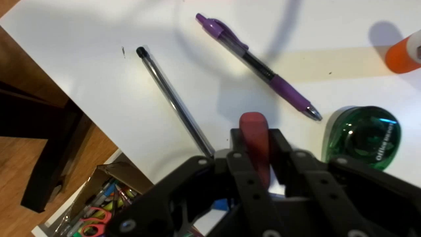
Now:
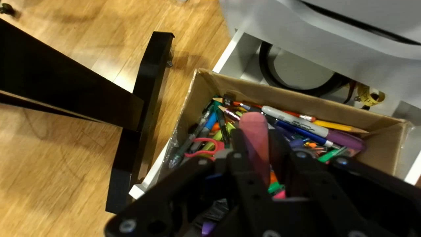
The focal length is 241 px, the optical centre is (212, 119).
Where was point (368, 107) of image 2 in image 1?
hidden
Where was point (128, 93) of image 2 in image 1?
[60, 109]
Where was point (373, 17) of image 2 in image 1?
hidden
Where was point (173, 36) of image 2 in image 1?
hidden
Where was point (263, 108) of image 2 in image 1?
hidden
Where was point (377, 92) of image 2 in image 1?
hidden
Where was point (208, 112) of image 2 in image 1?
[107, 185]
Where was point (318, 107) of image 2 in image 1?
hidden
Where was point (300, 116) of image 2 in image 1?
hidden
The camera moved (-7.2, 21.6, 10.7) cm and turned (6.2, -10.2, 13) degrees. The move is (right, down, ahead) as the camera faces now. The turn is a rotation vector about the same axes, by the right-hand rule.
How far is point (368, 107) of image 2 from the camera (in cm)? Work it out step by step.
Match in image 1: hidden, so can't triangulate
Depth: about 43.0 cm
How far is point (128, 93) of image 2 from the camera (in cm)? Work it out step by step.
Match in image 1: (60, 109)
Lens distortion: small
With the camera's turn undone = (60, 109) rotated by (-6.2, 10.2, -13) degrees = (117, 162)
Shift in y = 162 - 93 = 69 px
Pixels from centre = 162 - 119 = 43 px
Depth = (focal length * move down - pixels from centre * move ahead) / shift = (241 * 21.6 - 43 * 10.7) / 69 = (5205.6 - 460.1) / 69 = 4745.5 / 69 = 68.8 cm
